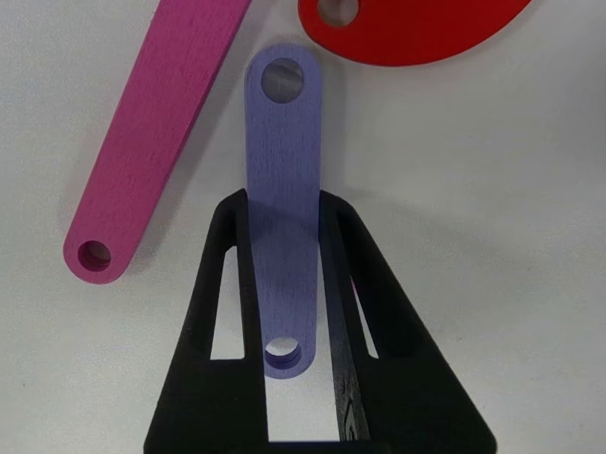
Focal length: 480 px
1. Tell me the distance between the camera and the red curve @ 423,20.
4.2 inches
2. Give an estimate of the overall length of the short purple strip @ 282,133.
3.3 inches
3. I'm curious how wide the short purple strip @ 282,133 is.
0.6 inches
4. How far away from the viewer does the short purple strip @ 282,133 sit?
4.3 inches
